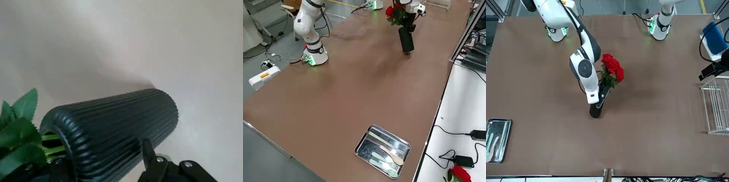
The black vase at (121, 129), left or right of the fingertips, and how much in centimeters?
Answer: 0.8 cm to the right.
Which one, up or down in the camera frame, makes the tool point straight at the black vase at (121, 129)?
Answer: Shift up.
